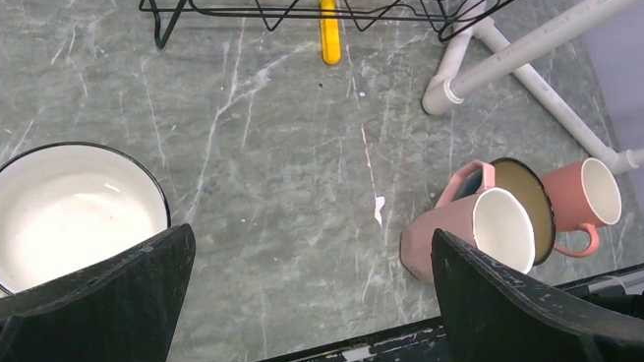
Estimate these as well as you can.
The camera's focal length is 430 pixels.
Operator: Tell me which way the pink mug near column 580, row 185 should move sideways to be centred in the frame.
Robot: left
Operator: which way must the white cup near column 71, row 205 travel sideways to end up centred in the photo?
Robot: right
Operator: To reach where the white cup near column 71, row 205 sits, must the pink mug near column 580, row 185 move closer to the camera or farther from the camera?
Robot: closer
